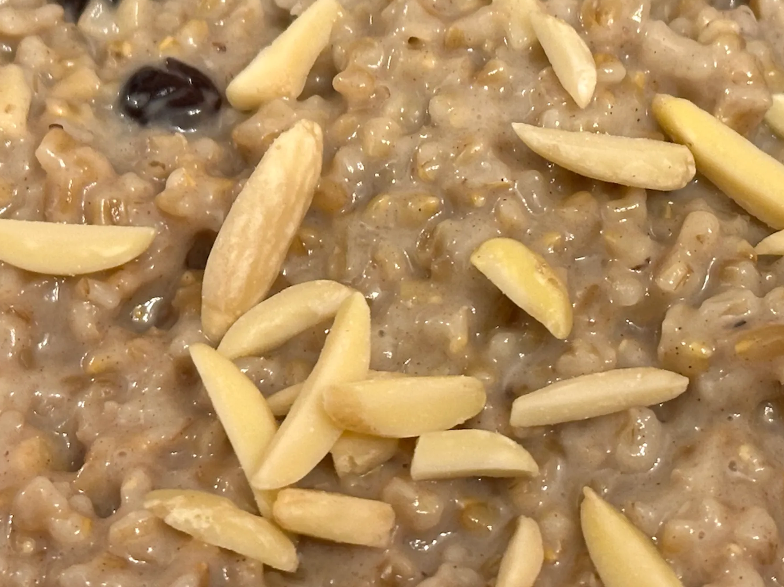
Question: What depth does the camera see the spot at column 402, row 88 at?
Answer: 0.164 m

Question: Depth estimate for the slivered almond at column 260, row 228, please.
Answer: 0.156 m

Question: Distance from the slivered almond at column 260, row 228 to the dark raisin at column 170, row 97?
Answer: 0.019 m

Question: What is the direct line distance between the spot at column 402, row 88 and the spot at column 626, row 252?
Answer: 0.027 m

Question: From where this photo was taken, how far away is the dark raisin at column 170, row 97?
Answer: 0.165 m

